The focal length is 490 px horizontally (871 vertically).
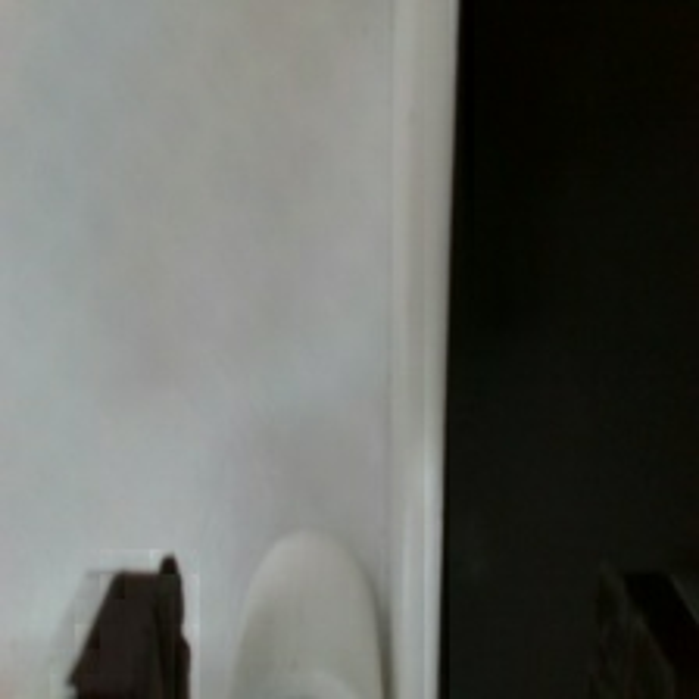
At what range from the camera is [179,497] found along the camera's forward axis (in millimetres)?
113

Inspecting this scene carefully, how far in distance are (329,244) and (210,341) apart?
2.8 cm

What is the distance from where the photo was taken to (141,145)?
0.324ft

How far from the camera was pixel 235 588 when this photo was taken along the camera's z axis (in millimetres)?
117

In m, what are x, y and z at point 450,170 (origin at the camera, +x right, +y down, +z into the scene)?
(0.018, -0.019, 0.094)

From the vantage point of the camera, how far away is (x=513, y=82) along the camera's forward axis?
0.330 ft

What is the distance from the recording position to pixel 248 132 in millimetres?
99

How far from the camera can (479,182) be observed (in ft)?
0.337

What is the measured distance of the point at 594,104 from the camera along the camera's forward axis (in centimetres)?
10.2

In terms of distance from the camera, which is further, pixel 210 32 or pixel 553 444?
pixel 553 444

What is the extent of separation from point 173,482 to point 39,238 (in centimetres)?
3.9

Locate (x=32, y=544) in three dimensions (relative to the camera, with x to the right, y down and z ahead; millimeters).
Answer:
(-74, 26, 114)

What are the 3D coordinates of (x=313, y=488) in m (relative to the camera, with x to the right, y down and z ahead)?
(-0.009, 0.019, 0.113)

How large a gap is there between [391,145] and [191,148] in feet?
0.132

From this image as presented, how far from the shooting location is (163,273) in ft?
0.339

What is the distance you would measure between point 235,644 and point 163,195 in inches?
2.43

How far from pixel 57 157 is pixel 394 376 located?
0.237 feet

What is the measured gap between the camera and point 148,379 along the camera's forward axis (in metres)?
0.107

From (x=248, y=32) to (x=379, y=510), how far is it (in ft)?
0.210
